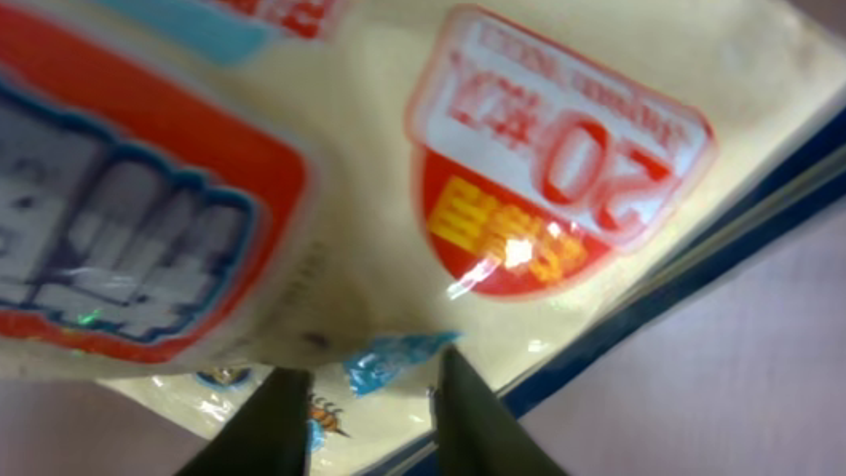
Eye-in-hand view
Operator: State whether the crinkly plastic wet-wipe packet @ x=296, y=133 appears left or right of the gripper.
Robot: Left.
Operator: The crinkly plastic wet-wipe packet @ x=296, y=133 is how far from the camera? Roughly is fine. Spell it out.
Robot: Three inches.
